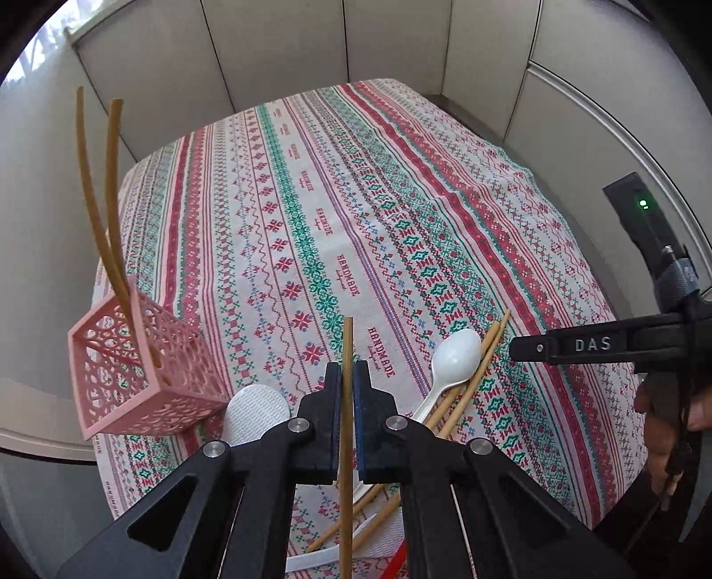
What distance is the pink lattice holder at (134, 370) from the camera at? Report lengths in inches. A rough figure will do. Answer: ~7 inches
What distance is the white spoon at (454, 361) from the camera at? Report lengths in inches. A rough figure will do. Answer: ~7 inches
What distance is point (140, 231) from the camera at? Report lengths in inches. A rough figure will do. Answer: ~11 inches
What distance is point (279, 436) from the camera at? Report lengths in inches. A rough figure will do. Answer: ~3 inches
What distance is point (553, 167) from the camera at? Report lengths in inches. A rough figure will do. Answer: ~22 inches
What distance is point (502, 173) from the camera at? Report lengths in inches. A rough figure will do. Answer: ~11 inches
Let me know the depth of point (487, 133). Report lengths in inches. A rough figure will do. Answer: ~30 inches
